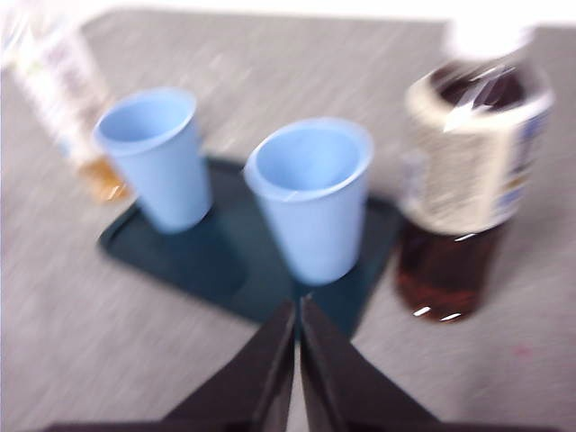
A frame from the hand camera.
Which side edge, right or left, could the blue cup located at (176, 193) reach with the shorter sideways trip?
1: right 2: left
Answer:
2
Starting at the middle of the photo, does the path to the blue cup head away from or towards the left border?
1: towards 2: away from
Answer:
1
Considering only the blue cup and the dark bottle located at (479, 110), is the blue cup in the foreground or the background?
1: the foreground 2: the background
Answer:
2
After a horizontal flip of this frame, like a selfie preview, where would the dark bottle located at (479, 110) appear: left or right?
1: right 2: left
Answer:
2
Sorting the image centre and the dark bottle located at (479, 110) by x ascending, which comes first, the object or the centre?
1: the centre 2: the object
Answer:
1
